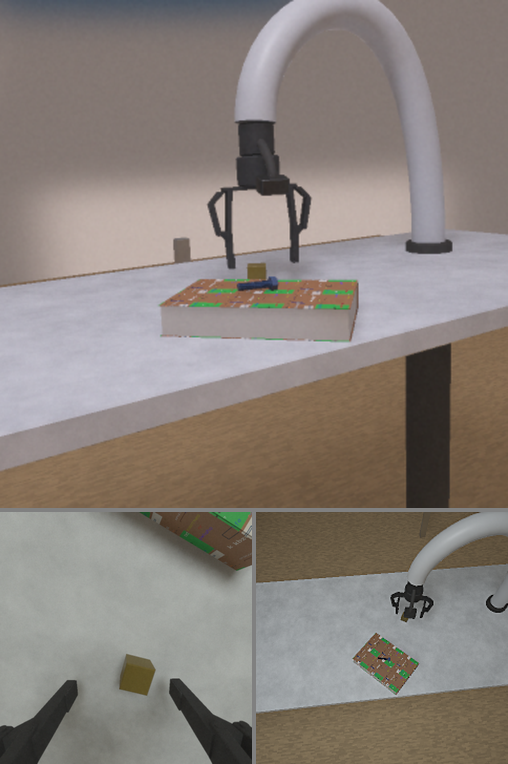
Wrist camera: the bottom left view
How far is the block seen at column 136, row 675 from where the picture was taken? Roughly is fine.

It's about 12 centimeters away.

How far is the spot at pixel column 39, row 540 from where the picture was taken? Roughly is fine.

It's about 12 centimeters away.

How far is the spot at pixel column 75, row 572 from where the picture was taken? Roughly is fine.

It's about 13 centimeters away.

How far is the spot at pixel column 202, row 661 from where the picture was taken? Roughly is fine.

It's about 15 centimeters away.

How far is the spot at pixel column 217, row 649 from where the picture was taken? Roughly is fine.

It's about 15 centimeters away.

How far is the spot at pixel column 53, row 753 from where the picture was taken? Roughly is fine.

It's about 17 centimeters away.

